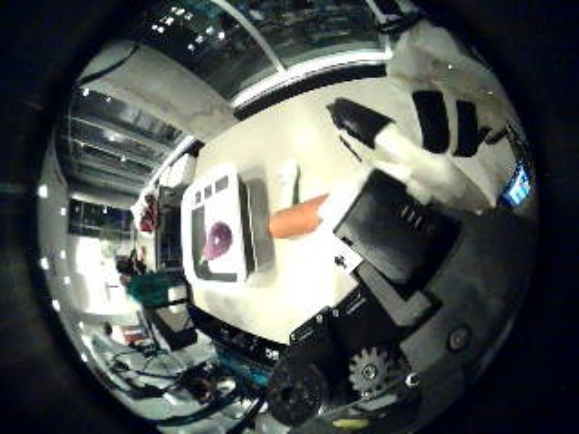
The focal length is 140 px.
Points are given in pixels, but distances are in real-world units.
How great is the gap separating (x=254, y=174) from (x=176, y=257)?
8.221 feet

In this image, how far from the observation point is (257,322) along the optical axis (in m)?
0.399

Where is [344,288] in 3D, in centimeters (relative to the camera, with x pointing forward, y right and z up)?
(30.9, 14.8, -19.2)

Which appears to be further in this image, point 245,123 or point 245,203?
point 245,123

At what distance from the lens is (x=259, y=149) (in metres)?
0.495

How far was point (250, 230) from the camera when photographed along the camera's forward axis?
0.414m

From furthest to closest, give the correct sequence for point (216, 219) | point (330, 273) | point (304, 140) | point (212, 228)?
point (216, 219) → point (304, 140) → point (212, 228) → point (330, 273)

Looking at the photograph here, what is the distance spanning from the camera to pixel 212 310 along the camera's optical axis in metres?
0.507

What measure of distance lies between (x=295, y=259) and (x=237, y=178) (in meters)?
0.297

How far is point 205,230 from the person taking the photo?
1.735ft

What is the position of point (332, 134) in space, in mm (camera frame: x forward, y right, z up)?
(380, 141, 250)

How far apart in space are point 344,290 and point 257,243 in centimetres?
29.7

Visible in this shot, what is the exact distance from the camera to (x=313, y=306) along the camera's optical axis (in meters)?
0.334

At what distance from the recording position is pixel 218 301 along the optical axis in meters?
0.496

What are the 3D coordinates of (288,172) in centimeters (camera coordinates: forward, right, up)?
(38.5, 0.4, 12.0)

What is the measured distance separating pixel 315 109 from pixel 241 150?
344 mm

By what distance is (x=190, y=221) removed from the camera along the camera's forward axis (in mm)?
480

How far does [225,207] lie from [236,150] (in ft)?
0.870

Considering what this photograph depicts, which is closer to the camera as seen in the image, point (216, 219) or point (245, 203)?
point (245, 203)

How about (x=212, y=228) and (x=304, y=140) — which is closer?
(x=212, y=228)

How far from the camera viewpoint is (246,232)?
1.280ft

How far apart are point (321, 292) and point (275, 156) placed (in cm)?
45.3

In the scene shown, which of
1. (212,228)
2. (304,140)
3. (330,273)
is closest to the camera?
(330,273)
